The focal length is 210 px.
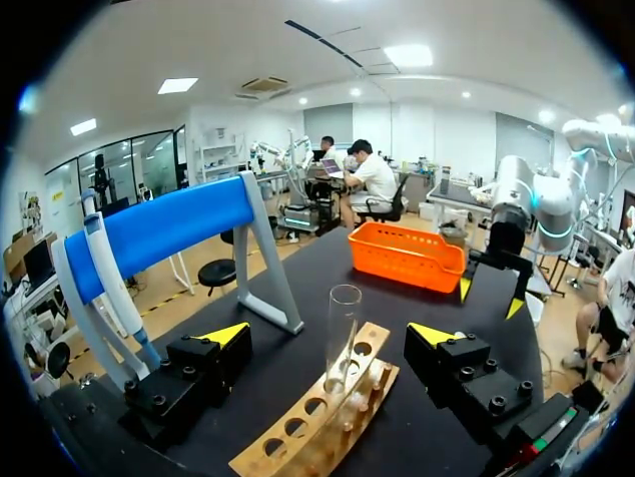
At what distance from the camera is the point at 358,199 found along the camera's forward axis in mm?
2306

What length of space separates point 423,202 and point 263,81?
12.221ft

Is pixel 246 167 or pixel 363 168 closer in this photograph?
pixel 363 168

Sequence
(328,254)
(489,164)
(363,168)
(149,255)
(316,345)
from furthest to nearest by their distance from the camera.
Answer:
(489,164) → (363,168) → (328,254) → (316,345) → (149,255)

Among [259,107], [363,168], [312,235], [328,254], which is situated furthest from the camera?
[259,107]

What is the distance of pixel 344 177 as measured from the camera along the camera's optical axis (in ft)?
7.464

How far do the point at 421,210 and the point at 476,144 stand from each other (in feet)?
8.258

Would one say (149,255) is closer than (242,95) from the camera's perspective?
Yes

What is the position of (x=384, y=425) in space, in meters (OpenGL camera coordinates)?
(0.083, -0.239, -0.183)

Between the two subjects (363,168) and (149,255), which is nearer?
(149,255)

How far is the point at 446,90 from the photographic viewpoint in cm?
277.5

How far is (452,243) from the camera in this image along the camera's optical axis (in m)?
1.956

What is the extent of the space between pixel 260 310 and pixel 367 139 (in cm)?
557.2

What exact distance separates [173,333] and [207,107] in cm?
504.8

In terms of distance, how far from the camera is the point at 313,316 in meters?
0.394

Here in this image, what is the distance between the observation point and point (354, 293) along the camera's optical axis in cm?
13.4

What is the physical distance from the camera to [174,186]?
4674 millimetres

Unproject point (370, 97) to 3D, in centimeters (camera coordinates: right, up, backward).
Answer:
(122.6, 344.1, -423.2)

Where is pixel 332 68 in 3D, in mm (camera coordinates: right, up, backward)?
(206, 2896, -2755)

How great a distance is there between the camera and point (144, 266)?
0.174 metres

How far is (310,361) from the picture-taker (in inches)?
11.68

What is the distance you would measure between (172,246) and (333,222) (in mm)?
2764

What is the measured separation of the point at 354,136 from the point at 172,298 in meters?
5.403
